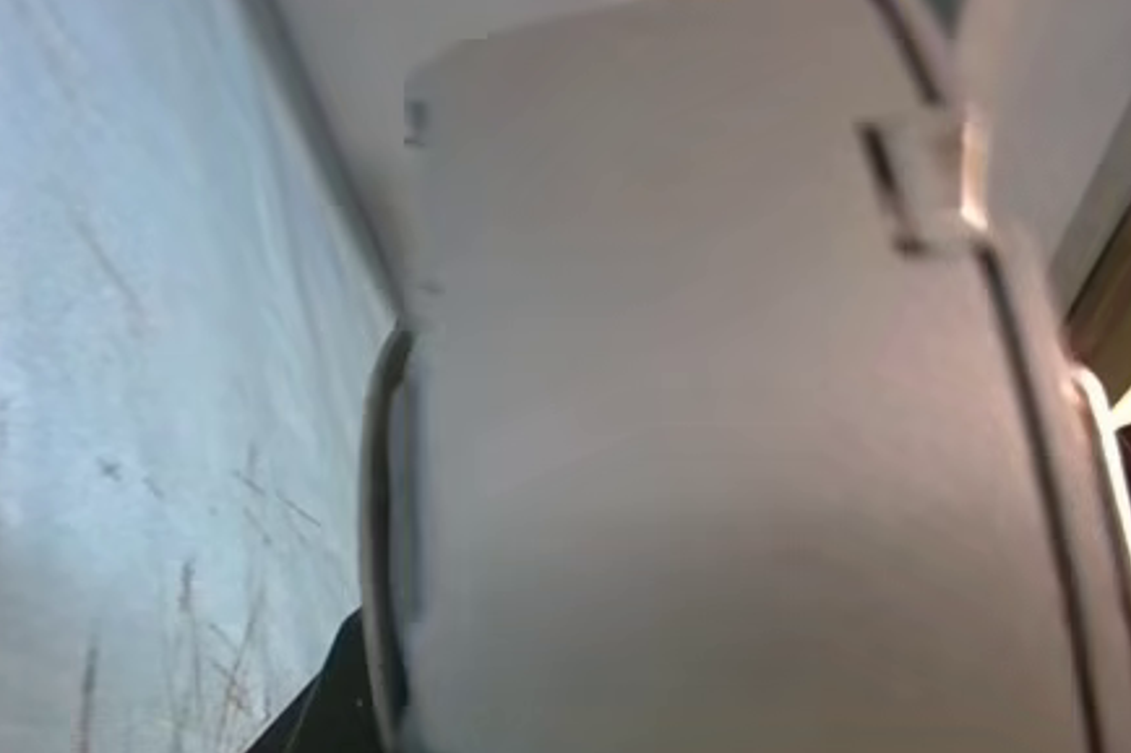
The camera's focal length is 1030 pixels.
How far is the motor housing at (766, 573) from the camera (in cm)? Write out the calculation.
Physical span: about 4.8 cm
Edge pixels: (371, 652), (1128, 501)
Apparent span = sqrt((1128 - 371)^2 + (652 - 501)^2) = 772 px
Depth = focal length * physical span / apparent span = 1030 * 4.8 / 772 = 6.4 cm
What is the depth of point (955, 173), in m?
0.064
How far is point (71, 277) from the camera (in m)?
0.175
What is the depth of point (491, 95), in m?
0.071
